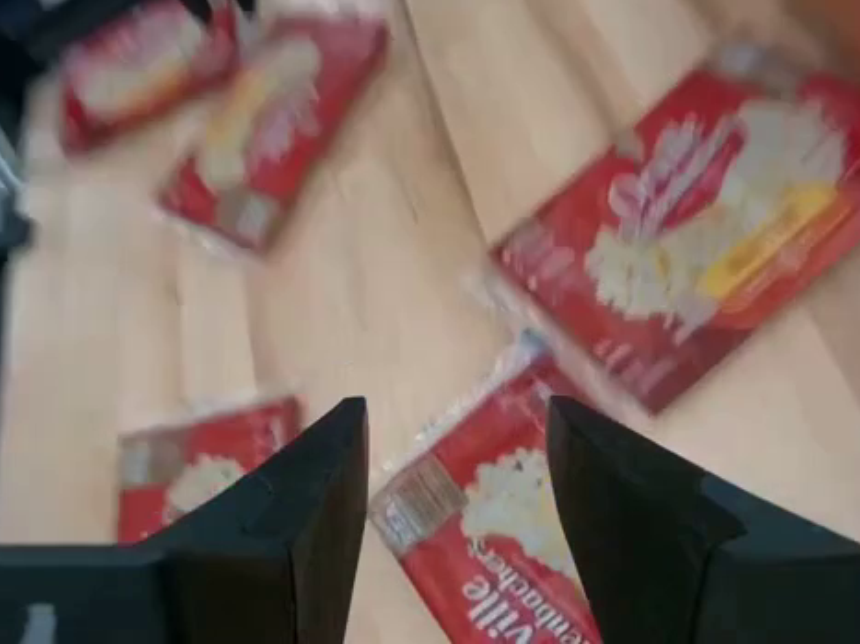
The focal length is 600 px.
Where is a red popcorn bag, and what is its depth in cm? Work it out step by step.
Pixel: (185, 460)
Edges: (120, 498), (288, 395)
Apparent size = √((288 - 120)² + (498 - 395)²) = 197 px
True size ≈ 10.1 cm
Distance = focal length · true size / apparent size = 600 · 10.1 / 197 = 30.8 cm
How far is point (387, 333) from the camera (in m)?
0.30
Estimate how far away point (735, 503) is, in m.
0.07
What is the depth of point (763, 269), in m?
0.23
